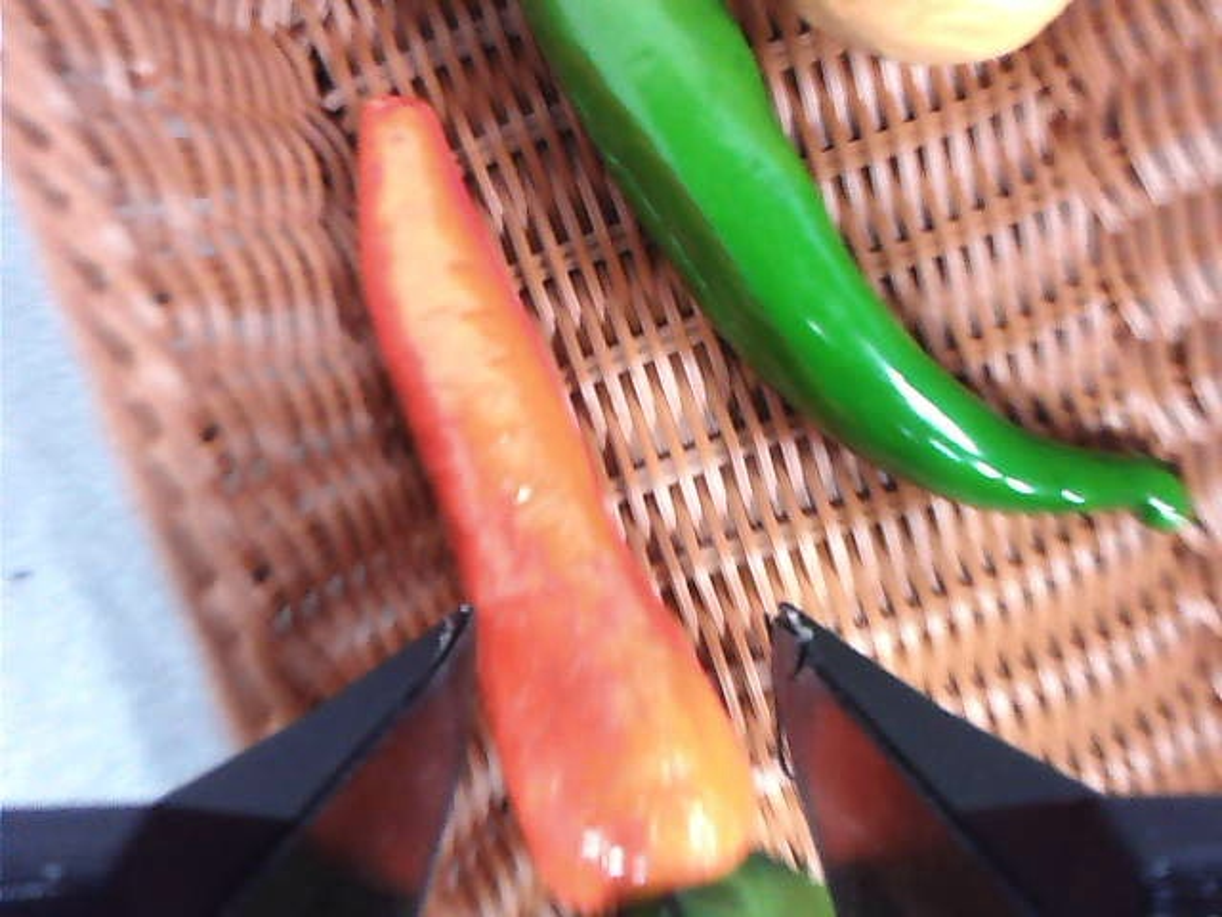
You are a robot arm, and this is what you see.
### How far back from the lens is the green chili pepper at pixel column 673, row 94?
about 14.6 centimeters

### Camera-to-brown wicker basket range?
about 17.1 centimeters

